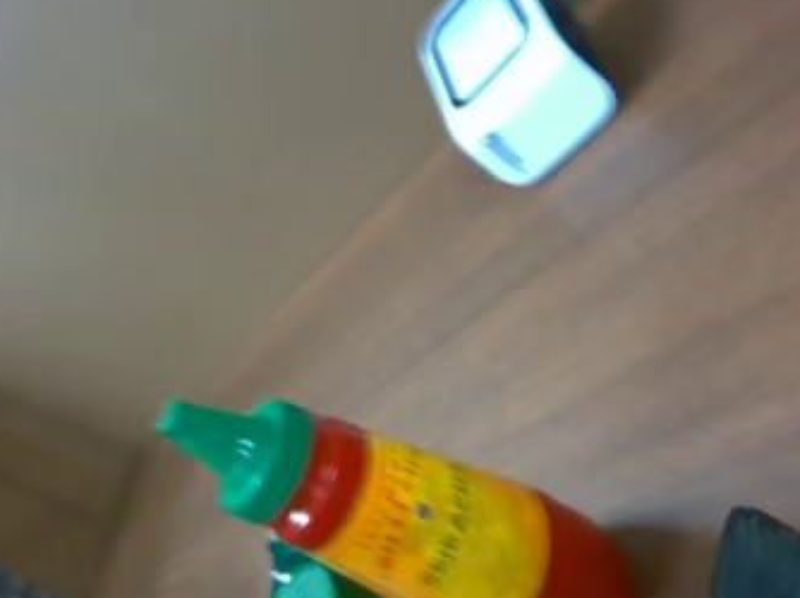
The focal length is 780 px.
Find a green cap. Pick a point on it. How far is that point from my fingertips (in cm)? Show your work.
Where the fingertips would meet: pixel (338, 543), depth ≈ 9.5 cm
Green cap: pixel (255, 448), depth ≈ 24.2 cm
Forward = object depth − fingertip depth = 24.2 − 9.5 = 14.7 cm
Right of the fingertips ≈ -2.6 cm
Down from the fingertips ≈ 2.4 cm
Straight-line distance = √(forward² + right² + down²) = √(14.7² + (-2.6)² + 2.4²) = 15.1 cm
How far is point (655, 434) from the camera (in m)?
0.314
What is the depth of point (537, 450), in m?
0.371
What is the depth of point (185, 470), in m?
0.858
